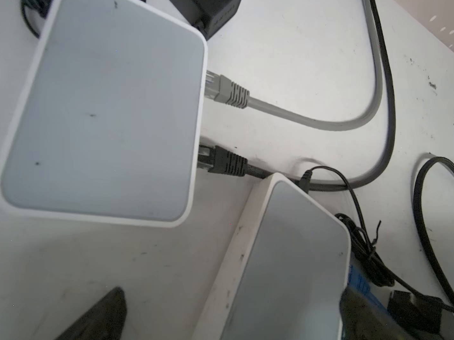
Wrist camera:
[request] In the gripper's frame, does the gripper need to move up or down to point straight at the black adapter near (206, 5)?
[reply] up
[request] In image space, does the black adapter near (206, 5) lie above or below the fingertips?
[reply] above
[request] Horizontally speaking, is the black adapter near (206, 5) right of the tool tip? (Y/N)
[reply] N
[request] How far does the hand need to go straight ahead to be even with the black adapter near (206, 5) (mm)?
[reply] 102 millimeters
